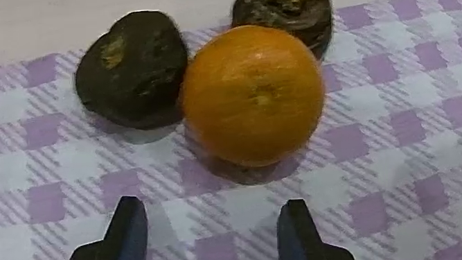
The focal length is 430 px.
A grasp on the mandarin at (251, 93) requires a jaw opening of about 40 mm.
